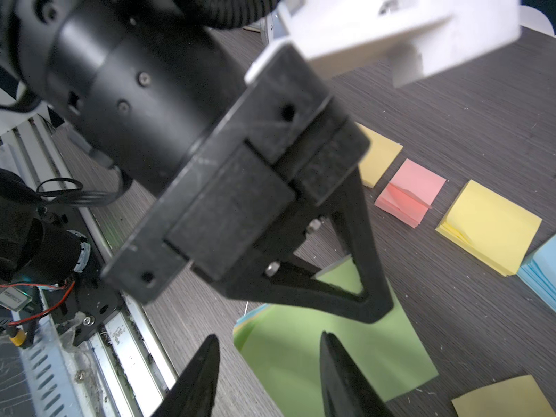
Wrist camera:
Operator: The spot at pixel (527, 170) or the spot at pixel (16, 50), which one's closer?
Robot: the spot at pixel (16, 50)
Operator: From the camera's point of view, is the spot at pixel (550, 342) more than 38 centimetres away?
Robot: no
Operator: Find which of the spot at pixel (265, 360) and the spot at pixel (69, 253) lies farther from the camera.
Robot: the spot at pixel (69, 253)
